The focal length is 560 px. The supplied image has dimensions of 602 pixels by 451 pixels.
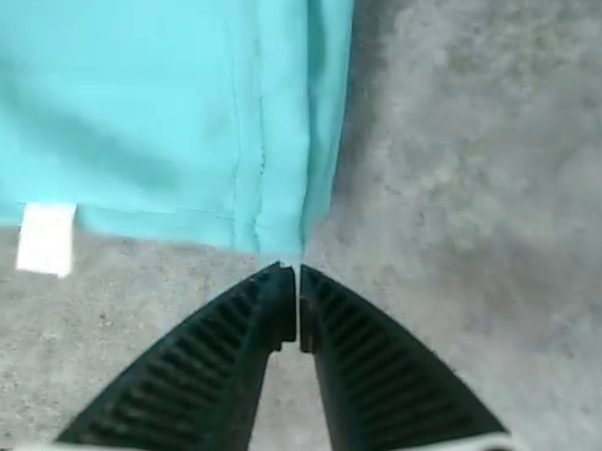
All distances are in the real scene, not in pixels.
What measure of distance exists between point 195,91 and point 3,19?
0.168 feet

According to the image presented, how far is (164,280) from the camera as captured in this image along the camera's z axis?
0.641ft

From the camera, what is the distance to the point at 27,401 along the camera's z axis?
0.242 meters

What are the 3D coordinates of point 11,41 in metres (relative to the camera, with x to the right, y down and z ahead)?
(-0.074, -0.047, 0.146)

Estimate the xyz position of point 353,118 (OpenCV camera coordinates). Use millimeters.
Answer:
(14, -29, 152)

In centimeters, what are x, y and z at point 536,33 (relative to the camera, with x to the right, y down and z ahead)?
(5.7, -4.7, 13.3)

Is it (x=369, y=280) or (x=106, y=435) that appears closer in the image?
(x=106, y=435)

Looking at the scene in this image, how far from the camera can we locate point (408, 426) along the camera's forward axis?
0.086m

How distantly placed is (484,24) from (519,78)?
17mm

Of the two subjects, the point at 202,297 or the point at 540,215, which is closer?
the point at 540,215

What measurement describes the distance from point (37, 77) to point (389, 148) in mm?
95

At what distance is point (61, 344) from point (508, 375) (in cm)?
16.6

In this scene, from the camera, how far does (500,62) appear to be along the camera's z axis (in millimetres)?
138

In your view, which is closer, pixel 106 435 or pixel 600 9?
pixel 106 435

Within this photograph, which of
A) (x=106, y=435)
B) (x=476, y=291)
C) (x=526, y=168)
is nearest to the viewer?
(x=106, y=435)

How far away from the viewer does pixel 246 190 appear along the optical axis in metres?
0.155

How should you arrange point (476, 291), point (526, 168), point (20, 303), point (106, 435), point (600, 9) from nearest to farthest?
point (106, 435)
point (600, 9)
point (526, 168)
point (476, 291)
point (20, 303)

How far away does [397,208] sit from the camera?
0.166 metres

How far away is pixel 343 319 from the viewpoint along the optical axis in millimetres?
114

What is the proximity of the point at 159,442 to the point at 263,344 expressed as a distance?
0.118 feet

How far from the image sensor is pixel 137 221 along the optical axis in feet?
0.546

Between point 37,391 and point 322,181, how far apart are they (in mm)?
164

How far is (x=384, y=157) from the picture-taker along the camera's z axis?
0.157m
